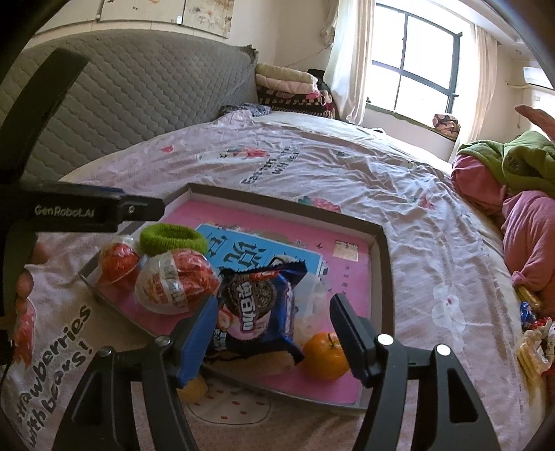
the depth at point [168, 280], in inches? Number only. 5.8
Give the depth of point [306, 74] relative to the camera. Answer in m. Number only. 1.332
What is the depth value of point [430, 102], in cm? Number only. 201.0
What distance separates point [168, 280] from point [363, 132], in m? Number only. 1.353
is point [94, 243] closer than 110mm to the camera Nope.
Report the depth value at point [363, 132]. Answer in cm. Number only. 111.4
